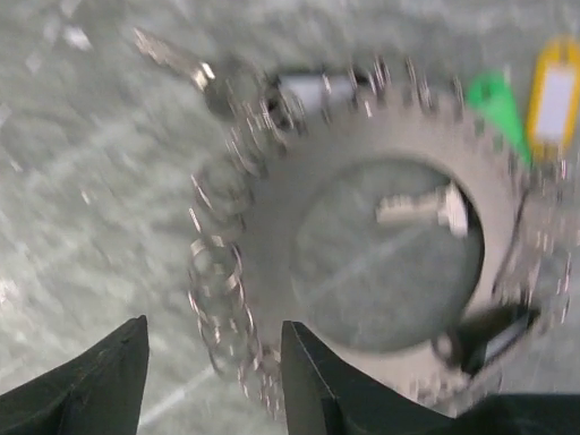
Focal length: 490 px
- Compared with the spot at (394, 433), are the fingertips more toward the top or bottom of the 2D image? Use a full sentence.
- The fingertips are nearer the top of the 2D image than the spot at (394, 433).
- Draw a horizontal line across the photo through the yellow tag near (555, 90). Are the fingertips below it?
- Yes.
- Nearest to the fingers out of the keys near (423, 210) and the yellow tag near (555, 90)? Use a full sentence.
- Of the keys near (423, 210) and the yellow tag near (555, 90), the manipulator's fingertips sit nearer to the keys.
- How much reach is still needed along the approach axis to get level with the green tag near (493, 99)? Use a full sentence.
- The fingertips would draw even with the green tag near (493, 99) after a forward move of 10.8 centimetres.
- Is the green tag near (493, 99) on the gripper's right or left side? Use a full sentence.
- Horizontally, the green tag near (493, 99) is offset from the gripper to the right.
